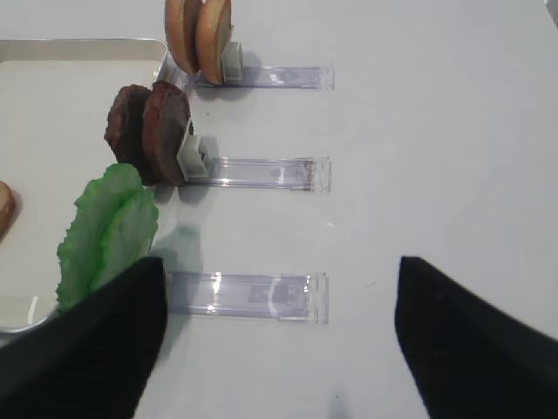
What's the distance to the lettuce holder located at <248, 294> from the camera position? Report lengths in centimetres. Approximately 34.4 centimetres
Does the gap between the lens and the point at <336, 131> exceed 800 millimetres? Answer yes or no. No
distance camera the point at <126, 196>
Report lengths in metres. Approximately 0.290 metres
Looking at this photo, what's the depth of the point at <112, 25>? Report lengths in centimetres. Approximately 58.7 centimetres
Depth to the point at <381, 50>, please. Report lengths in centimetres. Approximately 52.2 centimetres
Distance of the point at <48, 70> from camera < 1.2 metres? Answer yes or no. Yes
